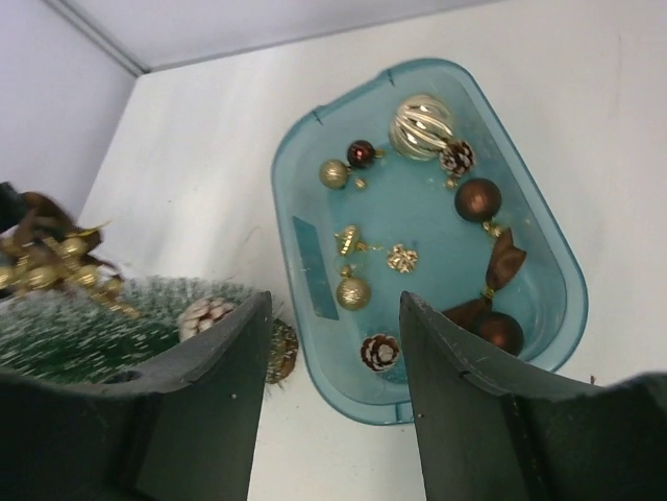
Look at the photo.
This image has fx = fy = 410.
**Question:** Which direction, right or left, gets the teal tray @ (406,204) over to the frosted pinecone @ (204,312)?
**Answer:** left

**Question:** If the robot picked up the faceted brown ball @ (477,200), would it need to carry it left or right to reach the frosted pinecone?
**Answer:** left

**Question:** Would a 14 cm advance of the gripper push its fingertips past the spot where they're even with the teal tray @ (406,204)? Return a boolean.
**Answer:** False

**Question:** Does pushing the gripper 3 cm ahead make its fingertips overshoot the frosted pinecone? Return a boolean.
**Answer:** False

**Question:** To get to the teal tray @ (406,204), what vertical direction in the photo does the frosted pinecone need to move in?
**Answer:** up

**Question:** i need to know: does the faceted brown ball go farther from the camera or closer to the camera when it's moved to the frosted pinecone?
**Answer:** closer

**Question:** Quick one: in the image, is the faceted brown ball down or up from the frosted pinecone?
**Answer:** up

